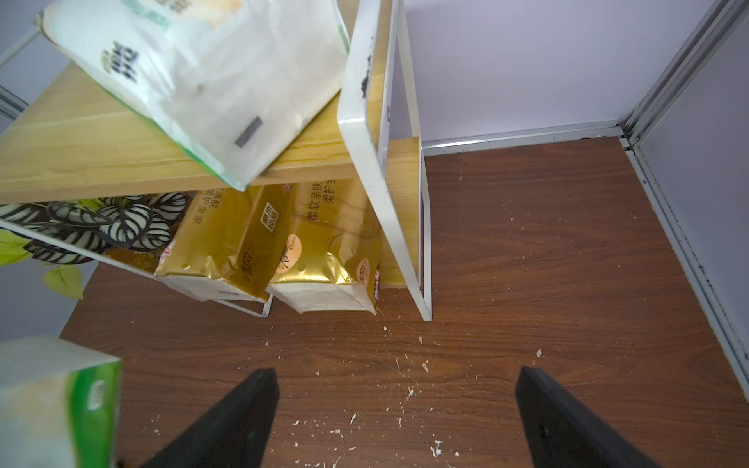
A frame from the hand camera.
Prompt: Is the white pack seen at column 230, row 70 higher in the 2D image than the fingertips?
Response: yes

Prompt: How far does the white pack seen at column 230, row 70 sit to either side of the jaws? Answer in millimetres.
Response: left 57

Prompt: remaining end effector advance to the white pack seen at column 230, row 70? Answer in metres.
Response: 0.046

